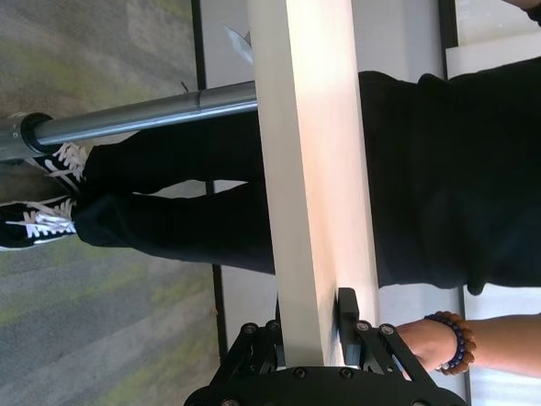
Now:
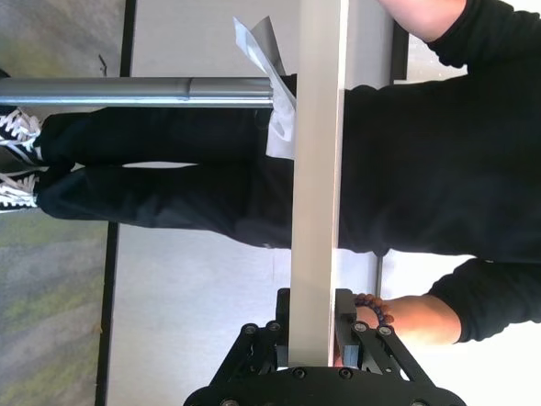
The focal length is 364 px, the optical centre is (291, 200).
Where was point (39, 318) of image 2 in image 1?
[173, 302]
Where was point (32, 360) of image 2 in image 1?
[173, 336]
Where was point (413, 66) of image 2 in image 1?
[463, 31]
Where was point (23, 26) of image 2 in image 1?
[129, 72]
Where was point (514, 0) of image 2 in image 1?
out of view
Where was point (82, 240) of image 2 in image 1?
hidden
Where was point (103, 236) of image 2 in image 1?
hidden
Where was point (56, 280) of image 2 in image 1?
[179, 272]
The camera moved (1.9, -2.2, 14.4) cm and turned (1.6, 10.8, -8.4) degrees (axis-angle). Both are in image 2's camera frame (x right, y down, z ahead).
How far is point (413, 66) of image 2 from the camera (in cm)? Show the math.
In image 1: (463, 31)
Lens distortion: small
With the camera's turn undone = (463, 31) rotated by (-1.6, -10.8, 8.4) degrees = (404, 74)
Parallax in x = 404 − 413 = -9 px, too small to triangulate
Depth ≈ 121.6 cm
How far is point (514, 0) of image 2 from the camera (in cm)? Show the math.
In image 1: out of view, so can't triangulate
Depth ≈ 116.7 cm
